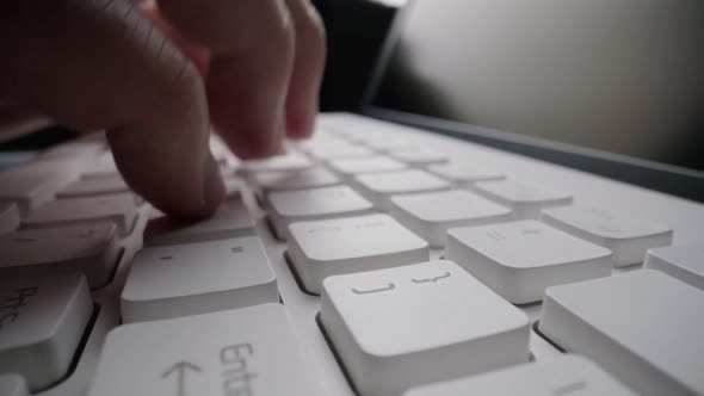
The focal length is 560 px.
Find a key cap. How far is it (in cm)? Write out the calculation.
Location: (525, 258)
Edge pixels: (445, 251), (612, 265)
Size in pixels = sqrt((612 - 445)^2 + (265 - 251)^2) = 168 px
Real size: about 1.6 cm
Distance from the camera = focal length * real size / size in pixels = 560 * 1.6 / 168 = 5.3 cm
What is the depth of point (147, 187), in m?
0.066
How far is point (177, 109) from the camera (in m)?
0.061
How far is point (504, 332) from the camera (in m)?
0.041
